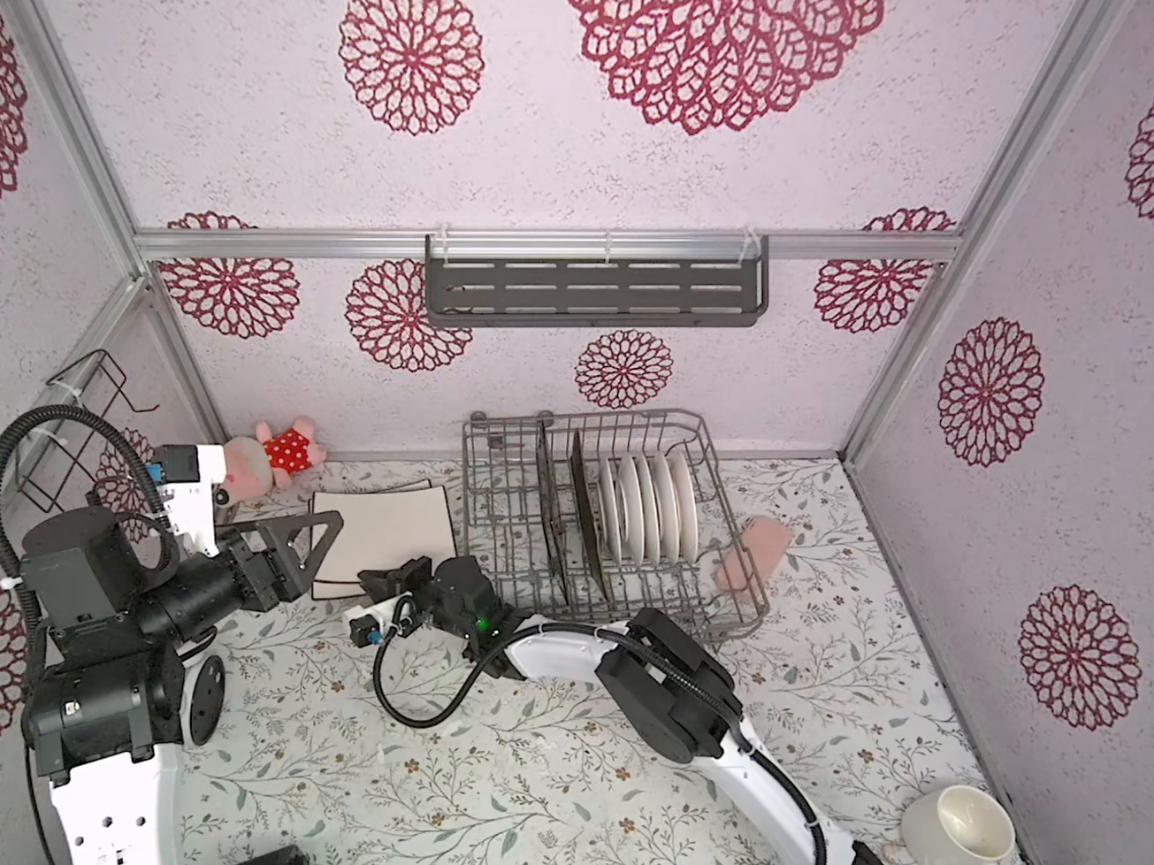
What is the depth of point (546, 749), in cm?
88.7
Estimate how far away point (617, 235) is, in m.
0.94
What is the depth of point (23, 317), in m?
0.75
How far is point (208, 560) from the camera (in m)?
0.52
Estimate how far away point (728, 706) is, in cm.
64.1
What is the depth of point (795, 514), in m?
1.16
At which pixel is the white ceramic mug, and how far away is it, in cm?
(962, 832), 80.3 cm
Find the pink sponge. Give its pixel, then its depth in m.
(764, 538), 1.096 m
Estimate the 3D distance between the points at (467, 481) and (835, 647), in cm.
64.9
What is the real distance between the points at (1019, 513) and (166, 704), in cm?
103.9
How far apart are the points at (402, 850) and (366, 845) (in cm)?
4.5
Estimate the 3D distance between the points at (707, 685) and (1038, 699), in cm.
53.4
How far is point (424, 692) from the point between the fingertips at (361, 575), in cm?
19.1
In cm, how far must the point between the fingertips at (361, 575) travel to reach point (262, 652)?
19.9
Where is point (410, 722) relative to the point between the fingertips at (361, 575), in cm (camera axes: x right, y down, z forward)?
9.0, 17.3, -12.2
